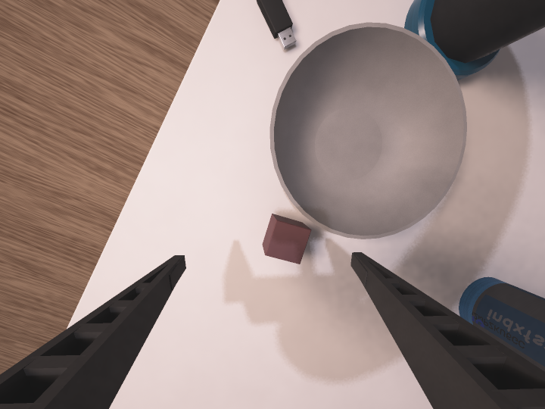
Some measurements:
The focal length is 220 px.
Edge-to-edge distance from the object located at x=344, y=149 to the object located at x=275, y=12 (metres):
0.036
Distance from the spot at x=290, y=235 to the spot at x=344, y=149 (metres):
0.098
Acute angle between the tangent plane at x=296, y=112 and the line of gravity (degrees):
45
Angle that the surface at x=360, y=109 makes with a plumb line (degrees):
87
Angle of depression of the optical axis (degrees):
80
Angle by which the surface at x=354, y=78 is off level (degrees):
42
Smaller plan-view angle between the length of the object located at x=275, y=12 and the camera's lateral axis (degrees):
61
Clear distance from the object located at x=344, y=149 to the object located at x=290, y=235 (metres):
0.011
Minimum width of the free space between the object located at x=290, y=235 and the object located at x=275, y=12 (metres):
0.146
